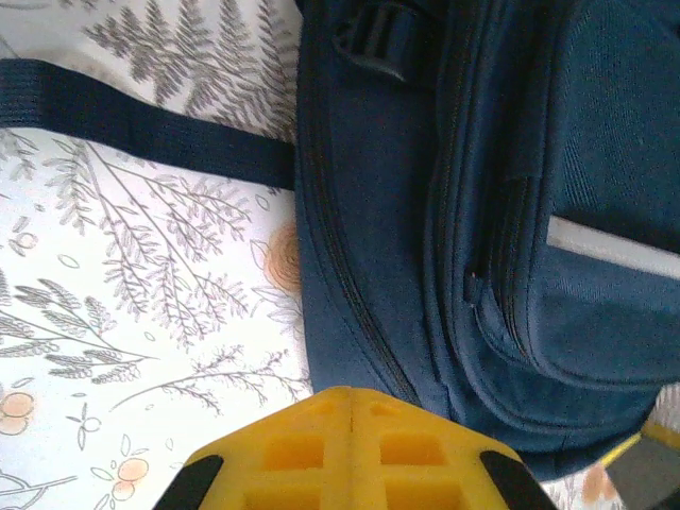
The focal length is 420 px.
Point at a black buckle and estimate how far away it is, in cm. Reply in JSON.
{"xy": [393, 39], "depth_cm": 15.8}
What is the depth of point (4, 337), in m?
0.16
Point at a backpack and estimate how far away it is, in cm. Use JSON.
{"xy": [485, 159], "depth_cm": 15.0}
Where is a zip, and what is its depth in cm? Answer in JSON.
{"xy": [315, 133], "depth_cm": 18.0}
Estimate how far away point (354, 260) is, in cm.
17.9
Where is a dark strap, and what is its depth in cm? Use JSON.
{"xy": [46, 96], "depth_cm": 16.0}
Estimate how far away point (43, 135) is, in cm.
16.5
